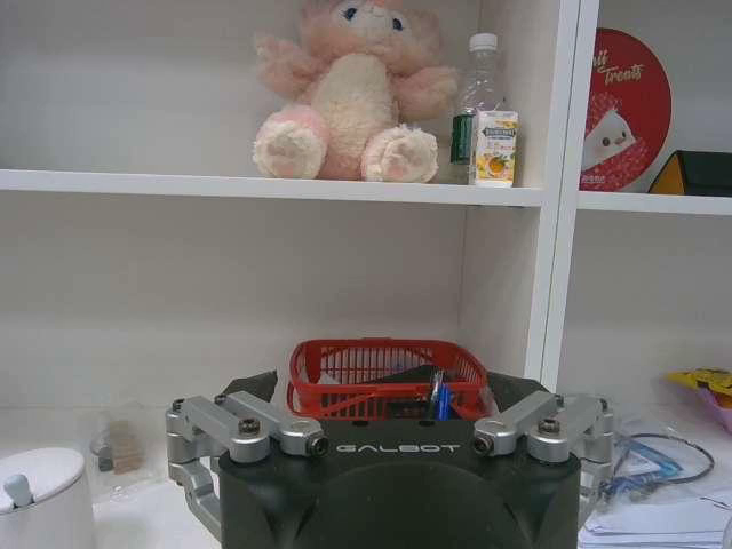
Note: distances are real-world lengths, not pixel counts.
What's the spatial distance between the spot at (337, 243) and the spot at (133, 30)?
402 mm

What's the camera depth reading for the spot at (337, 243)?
676 mm

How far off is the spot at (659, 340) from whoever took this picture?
748 mm

